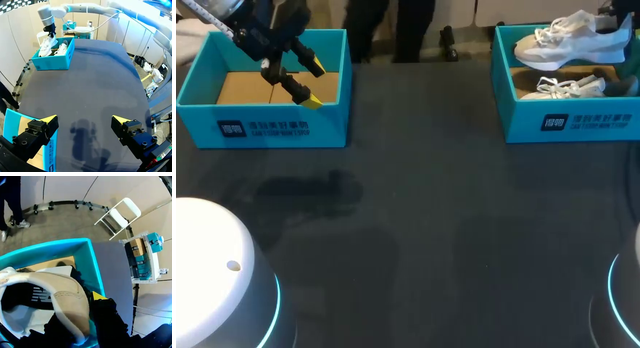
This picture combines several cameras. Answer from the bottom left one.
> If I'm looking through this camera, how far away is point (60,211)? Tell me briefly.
About 112.9 centimeters from the camera.
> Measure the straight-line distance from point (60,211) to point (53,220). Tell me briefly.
26.3 centimeters
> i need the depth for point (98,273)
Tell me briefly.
Looks like 15.4 centimeters.
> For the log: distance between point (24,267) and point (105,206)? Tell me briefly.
Roughly 212.6 centimeters.
